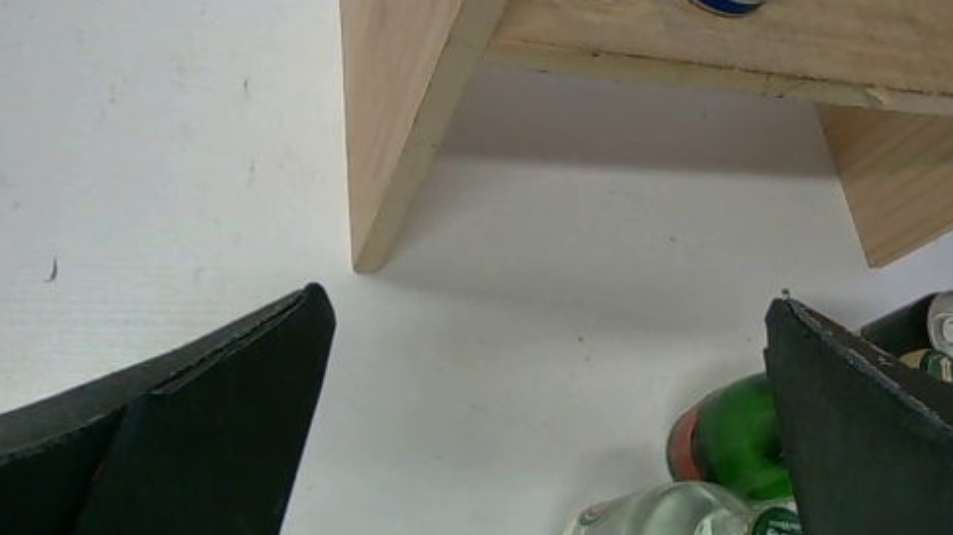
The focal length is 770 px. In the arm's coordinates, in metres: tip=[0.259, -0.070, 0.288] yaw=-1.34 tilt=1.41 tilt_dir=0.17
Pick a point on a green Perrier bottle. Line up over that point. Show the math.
Green Perrier bottle: at (724, 441)
Going straight down, the gripper lands at: (339, 513)
Error right in the picture ≈ 0.177 m
Error up in the picture ≈ 0.038 m
Picture right, in the arm's axes = (cos(yaw), sin(yaw)) = (cos(-1.34), sin(-1.34)) = (0.229, -0.973)
Picture up, in the arm's axes = (-sin(yaw), cos(yaw)) = (0.973, 0.229)
Move = error right × picture right + error up × picture up = 0.177 × (0.229, -0.973) + 0.038 × (0.973, 0.229) = (0.078, -0.164) m
Goal = tip + move = (0.259, -0.070) + (0.078, -0.164) = (0.337, -0.234) m
Distance to move = √(0.078² + (-0.164)²) = 0.182 m
Lined up already (within 0.02 m)? 0.182 ≥ 0.02, so no
